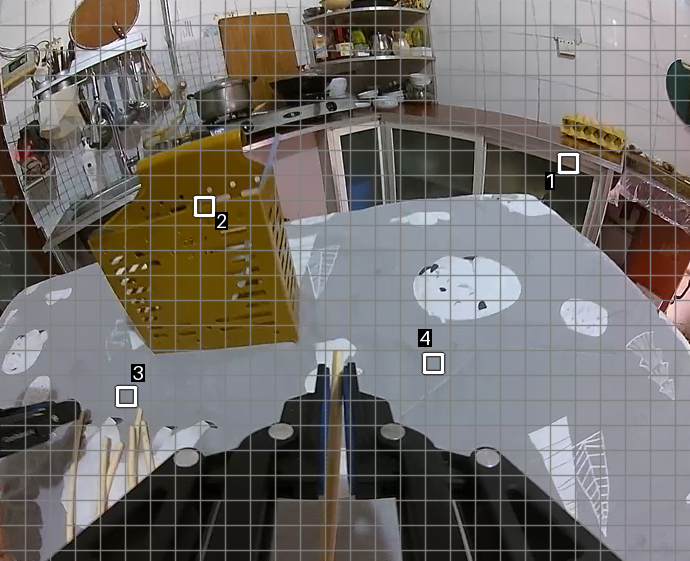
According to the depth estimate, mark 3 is 0.212 m from the camera.
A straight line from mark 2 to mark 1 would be 1.112 m long.
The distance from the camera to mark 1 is 0.792 m.
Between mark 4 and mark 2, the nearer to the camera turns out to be mark 2.
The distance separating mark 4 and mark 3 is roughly 0.268 m.
